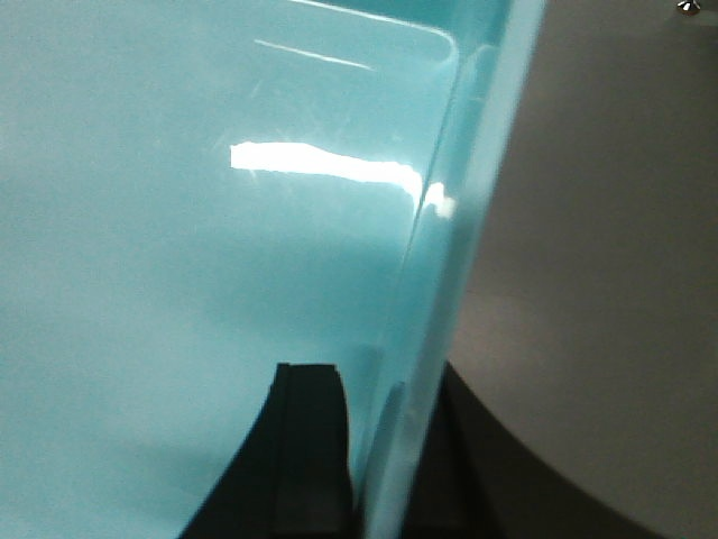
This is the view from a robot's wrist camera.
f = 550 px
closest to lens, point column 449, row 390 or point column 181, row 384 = point column 449, row 390
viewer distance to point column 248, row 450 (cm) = 8.1
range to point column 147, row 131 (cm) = 17.2
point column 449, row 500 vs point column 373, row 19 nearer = point column 449, row 500
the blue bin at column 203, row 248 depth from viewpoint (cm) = 16.5
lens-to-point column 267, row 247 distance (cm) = 16.5
